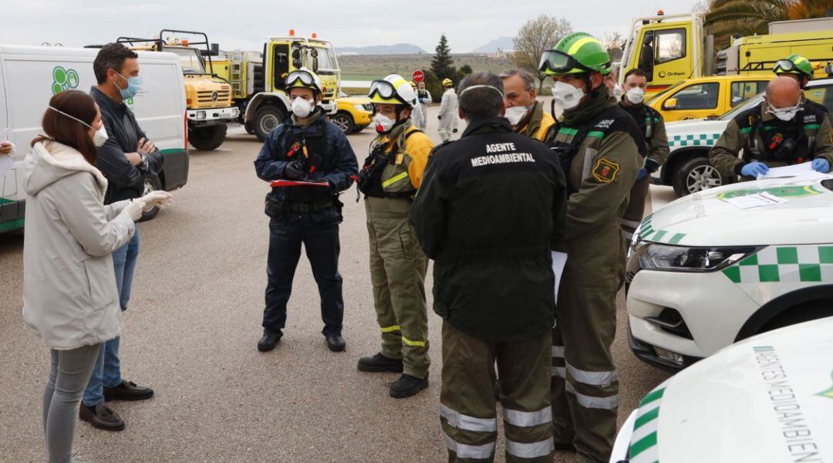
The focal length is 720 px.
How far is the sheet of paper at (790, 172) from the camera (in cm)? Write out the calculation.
Edge pixels: (756, 179), (814, 169)
Real span ≈ 40.5 cm
Span in pixels = √((814 - 756)² + (179 - 169)²) = 59 px
Depth = focal length · real span / span in pixels = 720 · 40.5 / 59 = 494.2 cm
